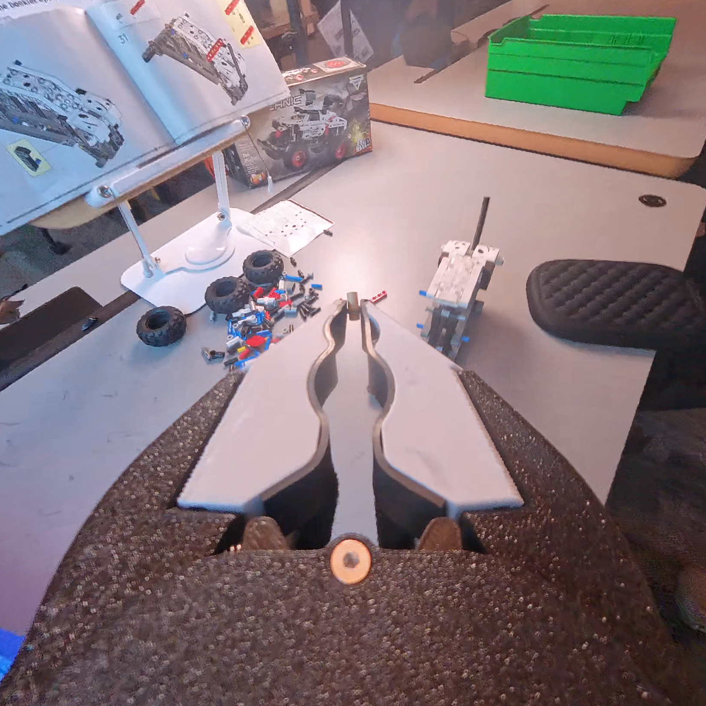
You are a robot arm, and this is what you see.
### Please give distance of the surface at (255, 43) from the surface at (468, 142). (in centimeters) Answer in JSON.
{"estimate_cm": 43.2}

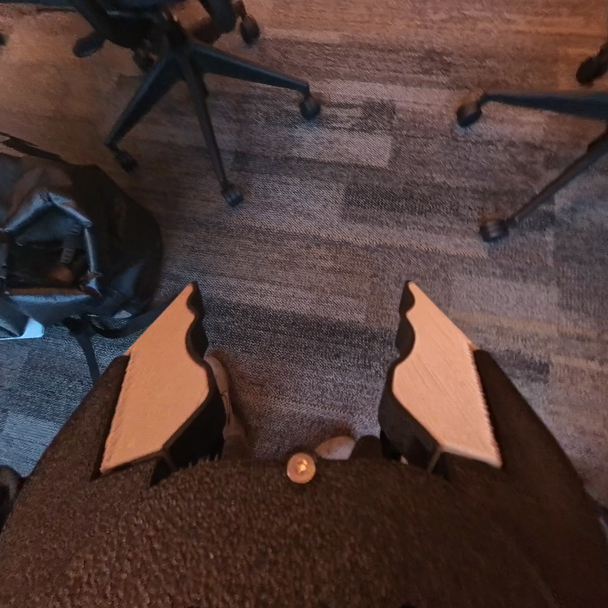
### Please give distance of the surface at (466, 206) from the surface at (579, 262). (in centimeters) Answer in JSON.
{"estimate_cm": 34.2}

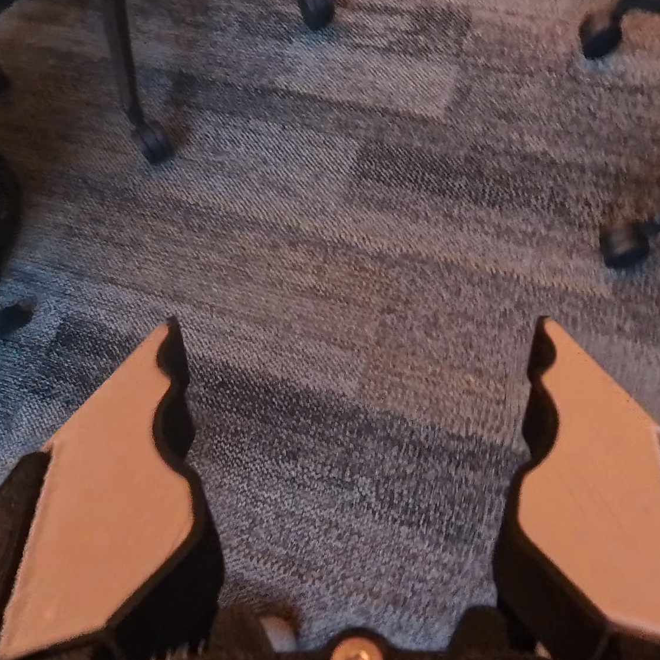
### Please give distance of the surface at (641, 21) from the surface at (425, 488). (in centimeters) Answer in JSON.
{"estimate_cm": 87.8}

